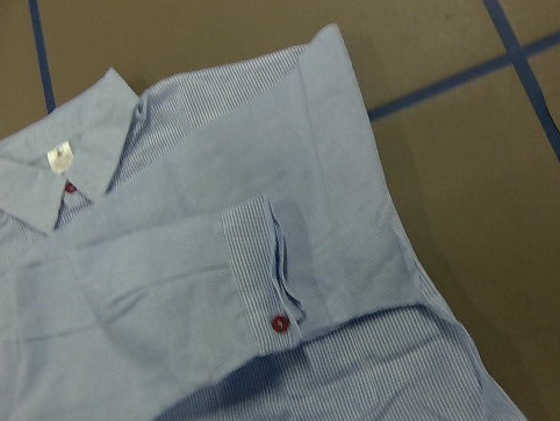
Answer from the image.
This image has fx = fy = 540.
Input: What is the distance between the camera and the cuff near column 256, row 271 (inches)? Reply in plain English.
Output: Along the camera's viewing axis, the cuff near column 256, row 271 is 17 inches out.
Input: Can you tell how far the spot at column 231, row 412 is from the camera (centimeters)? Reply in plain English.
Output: Seen from the camera, the spot at column 231, row 412 lies at a depth of 40 centimeters.
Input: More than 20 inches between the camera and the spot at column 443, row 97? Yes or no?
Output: No
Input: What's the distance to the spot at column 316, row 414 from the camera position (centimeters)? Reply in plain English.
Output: From the viewpoint of this photo, the spot at column 316, row 414 is 38 centimeters away.
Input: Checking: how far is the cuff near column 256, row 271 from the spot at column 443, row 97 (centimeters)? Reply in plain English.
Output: The actual distance between the cuff near column 256, row 271 and the spot at column 443, row 97 is close to 20 centimeters.
